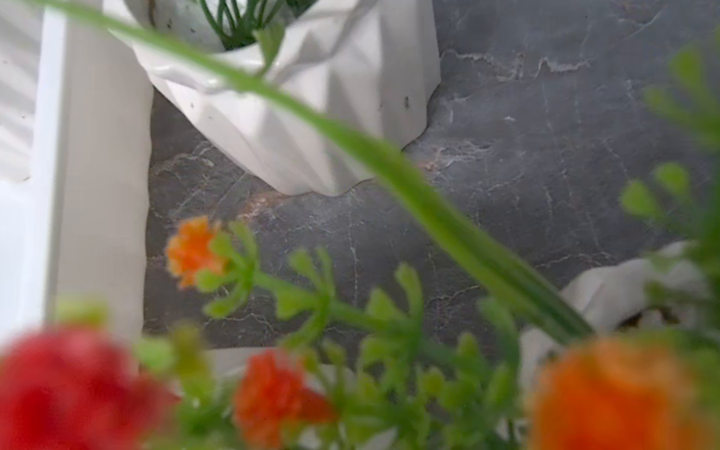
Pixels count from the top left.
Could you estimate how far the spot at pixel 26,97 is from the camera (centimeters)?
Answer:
19.9
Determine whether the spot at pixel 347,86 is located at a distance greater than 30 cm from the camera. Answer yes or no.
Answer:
No
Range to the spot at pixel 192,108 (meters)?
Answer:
0.150
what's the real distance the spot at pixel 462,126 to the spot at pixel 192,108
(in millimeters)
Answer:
95
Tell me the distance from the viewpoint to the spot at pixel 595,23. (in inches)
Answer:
7.5
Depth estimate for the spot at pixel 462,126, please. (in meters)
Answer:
0.192
